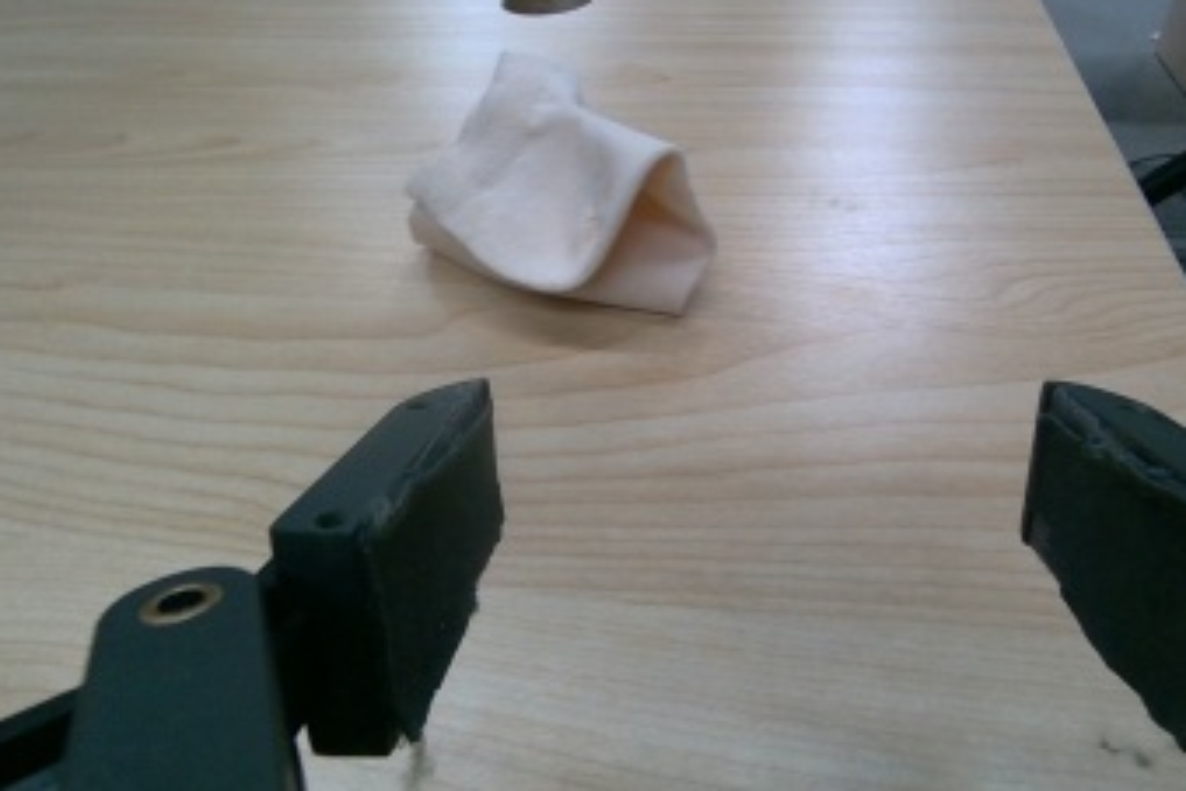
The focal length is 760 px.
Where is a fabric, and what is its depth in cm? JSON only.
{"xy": [558, 204], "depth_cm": 20.5}
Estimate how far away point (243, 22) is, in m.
0.398
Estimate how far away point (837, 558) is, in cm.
15.3
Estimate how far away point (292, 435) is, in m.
0.184
